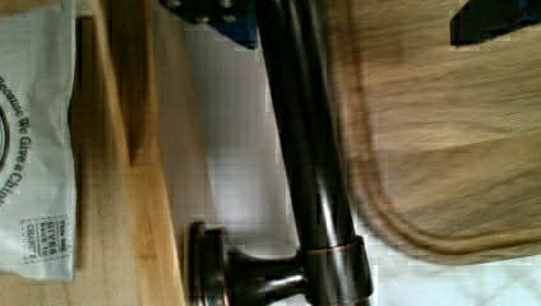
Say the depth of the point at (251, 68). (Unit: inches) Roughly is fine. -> It's 9 inches away.
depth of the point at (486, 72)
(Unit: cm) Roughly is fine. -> I'd estimate 22 centimetres.
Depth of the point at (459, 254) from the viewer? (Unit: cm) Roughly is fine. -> 22 centimetres.
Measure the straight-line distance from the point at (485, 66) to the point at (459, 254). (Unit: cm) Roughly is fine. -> 11 centimetres or so.
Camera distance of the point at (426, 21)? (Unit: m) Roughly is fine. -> Maybe 0.23 metres.
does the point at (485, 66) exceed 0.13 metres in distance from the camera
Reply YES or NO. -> YES
